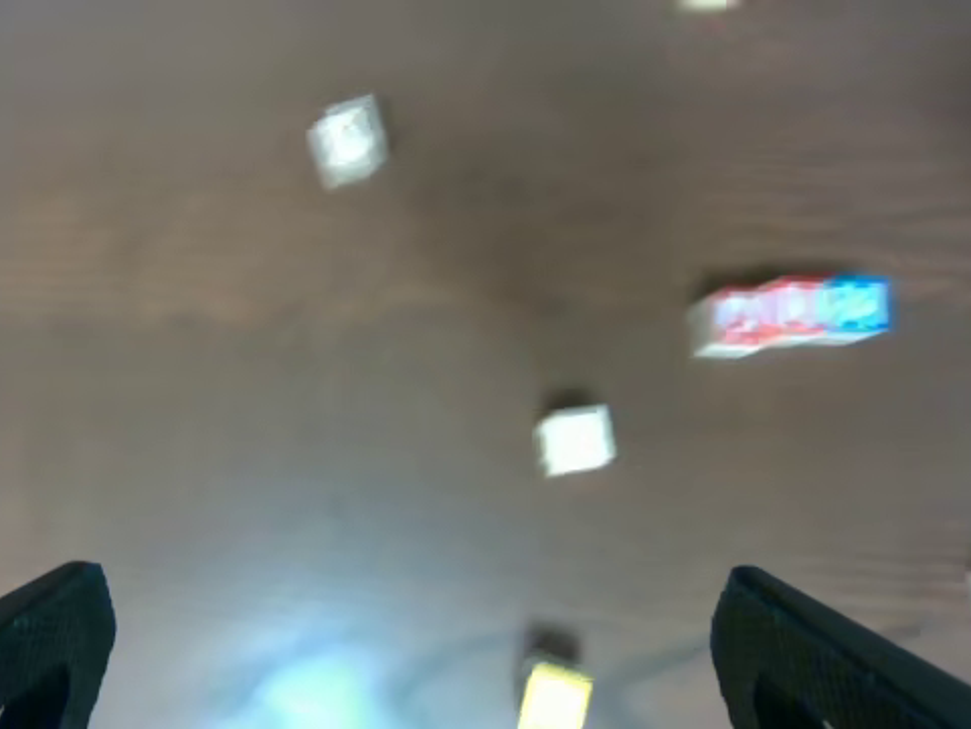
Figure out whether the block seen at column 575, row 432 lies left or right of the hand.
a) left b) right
b)
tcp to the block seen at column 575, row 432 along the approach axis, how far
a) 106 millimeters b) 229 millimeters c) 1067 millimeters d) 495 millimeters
b)
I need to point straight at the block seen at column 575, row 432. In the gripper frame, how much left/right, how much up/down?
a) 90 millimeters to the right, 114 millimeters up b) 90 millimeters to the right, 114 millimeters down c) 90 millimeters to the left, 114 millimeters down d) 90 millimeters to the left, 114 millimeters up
b)
